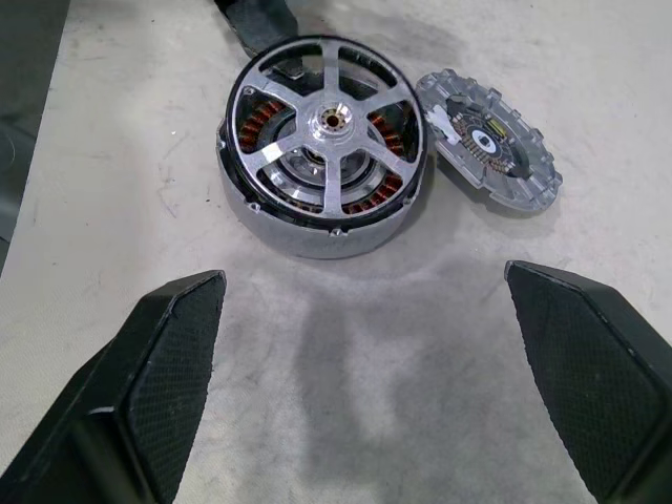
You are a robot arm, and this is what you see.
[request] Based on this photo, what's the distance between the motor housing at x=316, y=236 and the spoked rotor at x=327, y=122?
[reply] approx 2.0 inches
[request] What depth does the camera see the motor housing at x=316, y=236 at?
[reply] Around 6.3 inches.
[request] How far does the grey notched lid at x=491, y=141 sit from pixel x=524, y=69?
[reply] 3.3 inches or so.
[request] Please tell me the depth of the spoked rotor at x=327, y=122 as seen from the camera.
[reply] Its depth is about 6.8 inches.
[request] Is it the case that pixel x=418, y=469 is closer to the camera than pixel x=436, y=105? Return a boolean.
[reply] true
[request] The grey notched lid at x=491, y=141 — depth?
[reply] Its depth is about 8.3 inches.
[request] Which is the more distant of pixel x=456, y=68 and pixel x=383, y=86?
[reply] That's pixel x=456, y=68.
